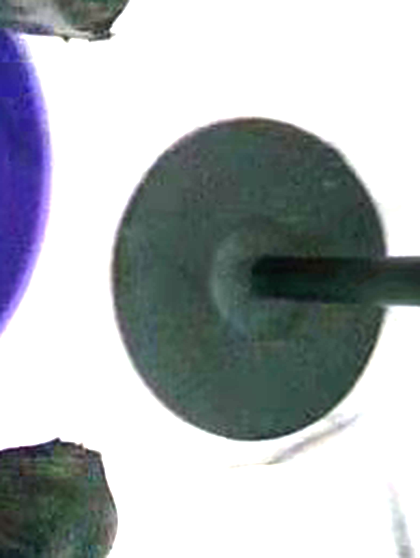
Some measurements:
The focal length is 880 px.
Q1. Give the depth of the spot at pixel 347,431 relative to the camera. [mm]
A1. 855

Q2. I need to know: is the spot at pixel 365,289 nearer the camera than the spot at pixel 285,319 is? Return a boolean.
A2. true

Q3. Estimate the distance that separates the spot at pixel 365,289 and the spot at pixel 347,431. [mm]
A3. 225

